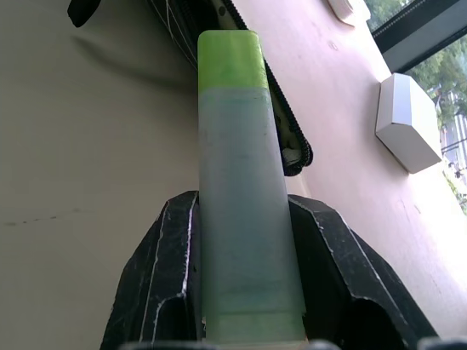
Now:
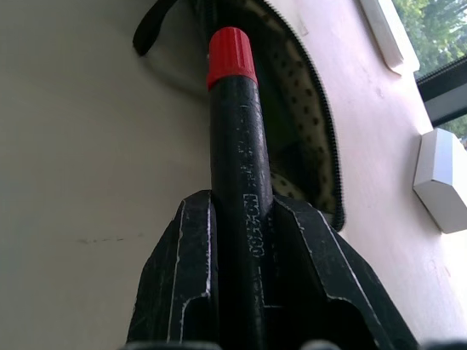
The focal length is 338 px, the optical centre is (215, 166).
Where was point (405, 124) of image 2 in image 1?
[362, 73]
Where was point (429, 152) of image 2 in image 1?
[388, 96]
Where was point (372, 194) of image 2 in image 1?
[332, 144]
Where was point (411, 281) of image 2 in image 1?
[380, 222]
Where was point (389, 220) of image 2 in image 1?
[352, 167]
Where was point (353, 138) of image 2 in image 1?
[307, 92]
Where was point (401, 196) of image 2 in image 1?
[364, 143]
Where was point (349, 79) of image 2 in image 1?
[298, 34]
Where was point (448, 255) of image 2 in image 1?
[417, 194]
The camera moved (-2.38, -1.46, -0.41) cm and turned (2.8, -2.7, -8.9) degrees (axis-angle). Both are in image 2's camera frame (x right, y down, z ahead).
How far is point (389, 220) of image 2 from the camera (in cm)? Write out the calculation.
Same point in image 1: (352, 167)
Lens distortion: small
Without the rotation = (352, 167) rotated by (-2.8, 2.7, 8.9) degrees = (368, 207)
Parallax in x = 368 - 389 = -21 px
Pixels from centre = 368 - 215 = 153 px
Depth = (focal length * move right - pixels from centre * move ahead) / parallax = (338 * (-2.38) - 153 * (-0.41)) / (-21) = (-804.44 - (-62.73)) / (-21) = -741.71 / (-21) = 35.3 cm
